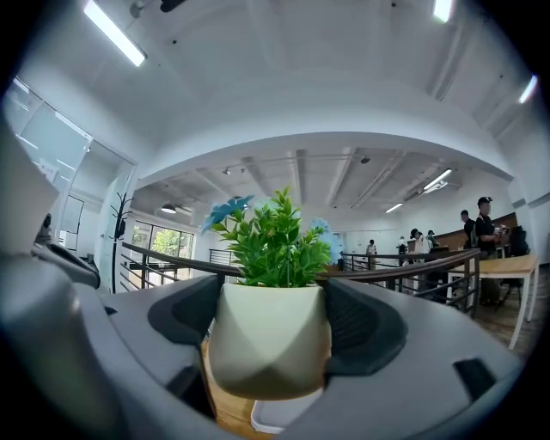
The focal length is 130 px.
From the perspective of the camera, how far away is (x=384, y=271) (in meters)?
0.721

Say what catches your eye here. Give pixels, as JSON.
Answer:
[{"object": "cream faceted pot", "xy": [271, 340]}]

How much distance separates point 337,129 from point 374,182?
4414mm

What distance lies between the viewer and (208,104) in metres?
1.847

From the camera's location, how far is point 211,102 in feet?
6.015

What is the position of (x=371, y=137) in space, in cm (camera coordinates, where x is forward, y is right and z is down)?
(101.1, 100.6, -80.1)

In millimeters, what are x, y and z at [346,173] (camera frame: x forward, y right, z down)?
(4081, 2603, -1533)

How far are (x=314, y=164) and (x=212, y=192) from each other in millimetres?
4640

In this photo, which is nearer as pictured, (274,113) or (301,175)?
(274,113)

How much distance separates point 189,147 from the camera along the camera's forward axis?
156.4 centimetres

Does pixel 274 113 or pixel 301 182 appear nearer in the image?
pixel 274 113

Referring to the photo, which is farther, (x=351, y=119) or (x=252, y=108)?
(x=252, y=108)

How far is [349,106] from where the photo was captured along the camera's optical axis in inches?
43.47

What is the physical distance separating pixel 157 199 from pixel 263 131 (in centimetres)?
636.3

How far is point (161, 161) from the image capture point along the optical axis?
5.702ft

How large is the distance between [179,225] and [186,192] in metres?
1.925

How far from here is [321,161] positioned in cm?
383.1

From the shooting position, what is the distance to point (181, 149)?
5.314ft
